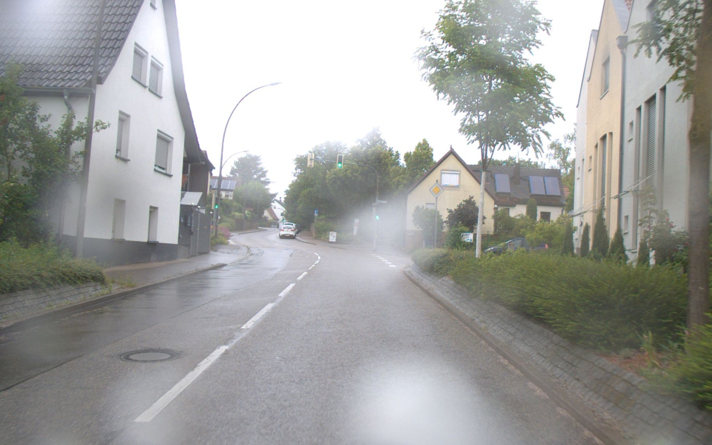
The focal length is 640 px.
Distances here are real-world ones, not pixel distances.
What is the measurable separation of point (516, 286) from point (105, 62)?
12812 mm

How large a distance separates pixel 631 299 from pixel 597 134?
62.3ft

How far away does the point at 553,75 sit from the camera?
1572cm

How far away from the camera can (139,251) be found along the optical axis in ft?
64.2

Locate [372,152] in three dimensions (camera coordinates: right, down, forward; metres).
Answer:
(1.77, -6.87, 65.31)

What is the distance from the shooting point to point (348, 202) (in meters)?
74.2

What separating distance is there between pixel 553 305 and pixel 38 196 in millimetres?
12305

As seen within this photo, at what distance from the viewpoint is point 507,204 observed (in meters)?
52.3

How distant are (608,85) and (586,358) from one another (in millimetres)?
19350

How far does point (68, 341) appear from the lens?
11.7 meters

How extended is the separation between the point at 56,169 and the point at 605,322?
12.8 meters

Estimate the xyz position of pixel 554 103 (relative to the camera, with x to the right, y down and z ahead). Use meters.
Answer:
(4.87, -2.77, 15.48)

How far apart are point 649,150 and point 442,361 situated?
44.2ft

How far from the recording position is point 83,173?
52.4ft

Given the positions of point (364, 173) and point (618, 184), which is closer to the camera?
point (618, 184)

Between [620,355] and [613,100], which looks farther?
[613,100]

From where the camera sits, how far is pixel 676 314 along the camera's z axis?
6.20m

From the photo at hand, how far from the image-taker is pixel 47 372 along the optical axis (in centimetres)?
638

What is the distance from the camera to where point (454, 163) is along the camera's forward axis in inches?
1956

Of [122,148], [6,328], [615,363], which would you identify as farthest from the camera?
[122,148]

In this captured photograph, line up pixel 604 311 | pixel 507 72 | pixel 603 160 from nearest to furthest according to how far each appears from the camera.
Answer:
pixel 604 311, pixel 507 72, pixel 603 160

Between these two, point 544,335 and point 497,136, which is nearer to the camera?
point 544,335

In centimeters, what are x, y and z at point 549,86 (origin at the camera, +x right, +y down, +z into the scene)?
(482, -323, 1571)
